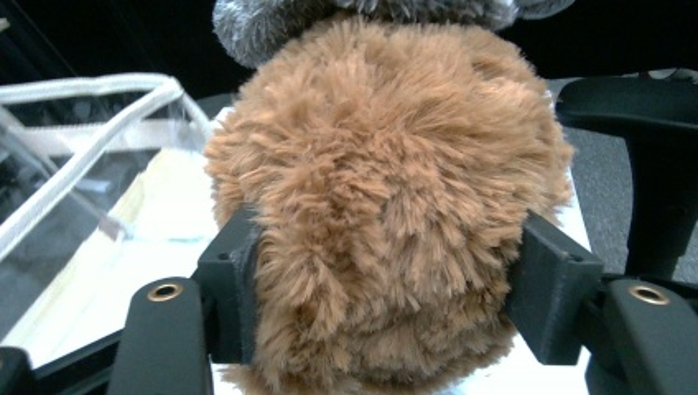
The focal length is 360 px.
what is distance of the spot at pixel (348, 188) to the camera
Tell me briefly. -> Around 7.9cm.
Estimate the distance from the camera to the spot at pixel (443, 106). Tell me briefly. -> About 8.3cm.
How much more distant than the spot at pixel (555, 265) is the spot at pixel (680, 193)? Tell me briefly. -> Just about 32.8cm.
